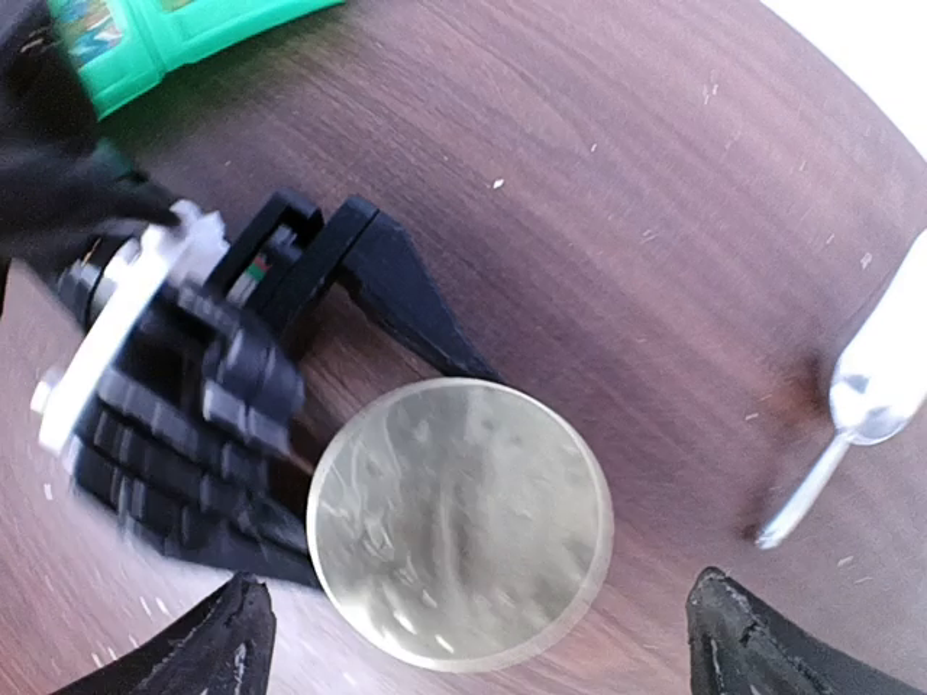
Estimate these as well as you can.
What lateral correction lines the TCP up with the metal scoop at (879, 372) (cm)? Best guess: 19.3cm right.
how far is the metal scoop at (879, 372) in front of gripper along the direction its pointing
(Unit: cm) Roughly 9.5cm.
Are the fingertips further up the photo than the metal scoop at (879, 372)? No.
